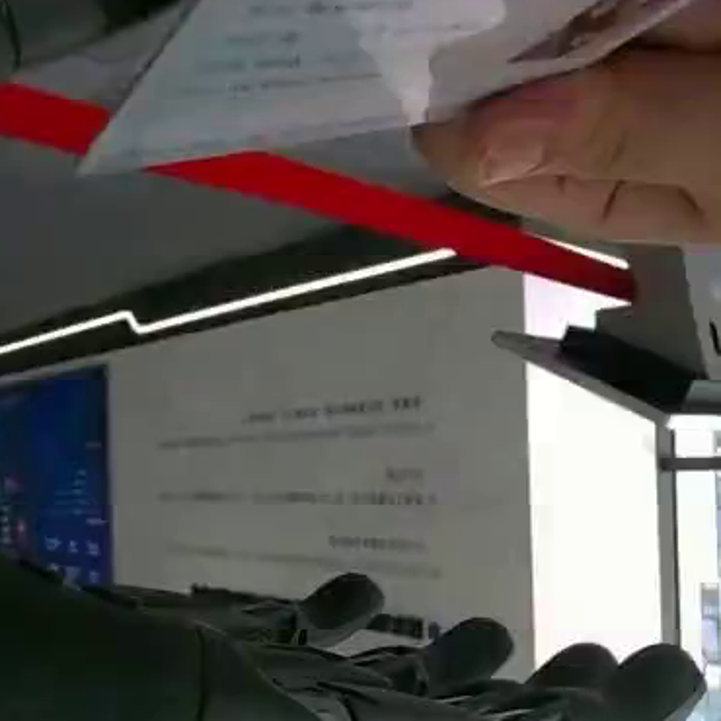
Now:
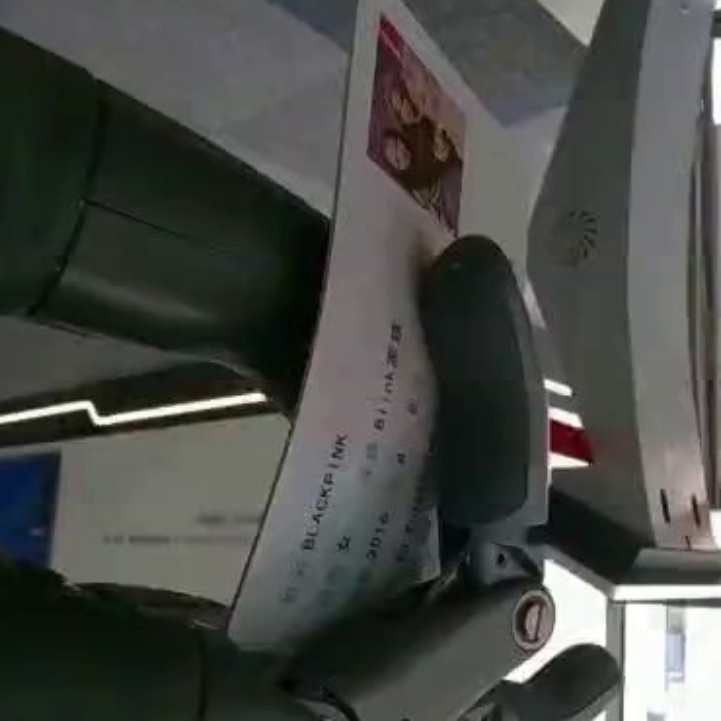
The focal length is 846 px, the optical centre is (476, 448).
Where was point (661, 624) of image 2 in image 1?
[711, 498]
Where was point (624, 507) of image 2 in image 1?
[672, 341]
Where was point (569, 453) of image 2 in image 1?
[610, 293]
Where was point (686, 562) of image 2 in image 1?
out of view
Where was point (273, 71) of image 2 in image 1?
out of view
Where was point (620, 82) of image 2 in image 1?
out of view
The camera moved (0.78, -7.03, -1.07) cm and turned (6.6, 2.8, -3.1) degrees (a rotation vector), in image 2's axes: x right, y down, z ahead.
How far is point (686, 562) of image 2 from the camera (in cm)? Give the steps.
Match in image 1: out of view, so can't triangulate
Estimated depth ≈ 119.8 cm
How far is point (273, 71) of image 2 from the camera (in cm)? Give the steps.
Match in image 1: out of view, so can't triangulate
Estimated depth ≈ 175.8 cm
